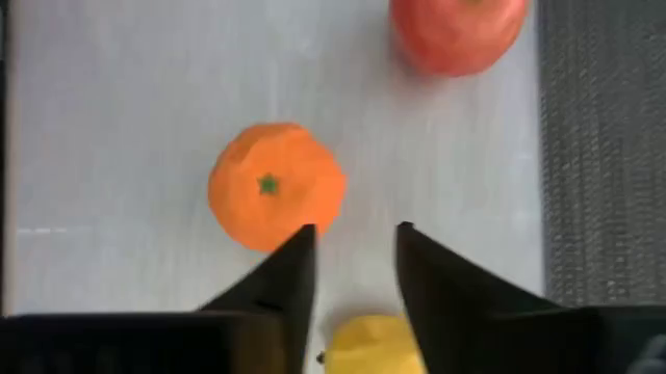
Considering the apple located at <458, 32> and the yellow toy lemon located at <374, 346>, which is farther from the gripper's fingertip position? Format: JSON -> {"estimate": "apple"}
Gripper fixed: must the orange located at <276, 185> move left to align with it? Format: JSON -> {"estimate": false}
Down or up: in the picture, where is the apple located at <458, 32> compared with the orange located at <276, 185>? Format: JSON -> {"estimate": "up"}
